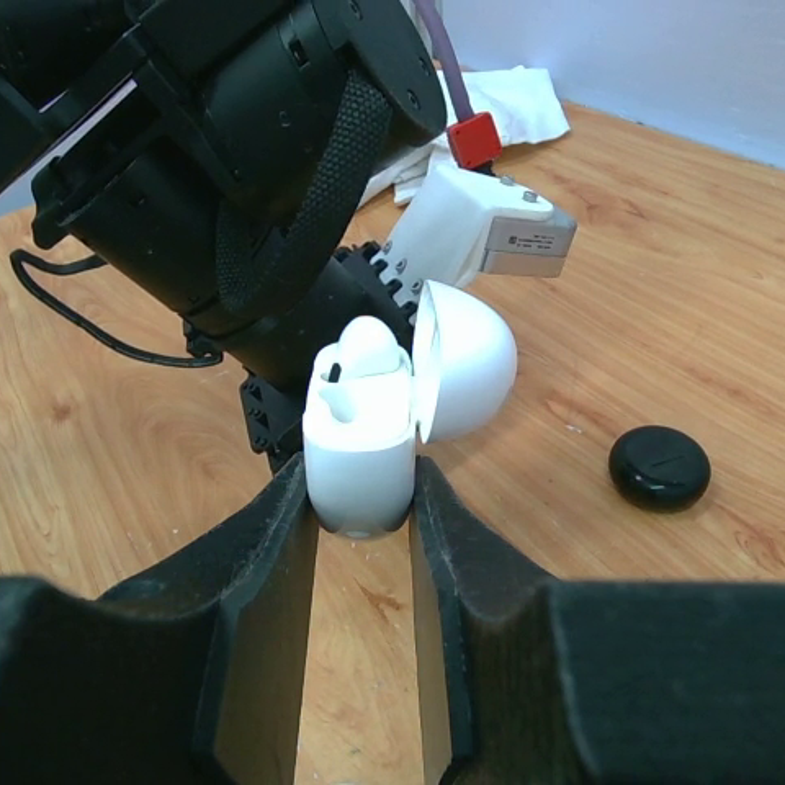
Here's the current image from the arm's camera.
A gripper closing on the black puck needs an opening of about 1.9 inches.
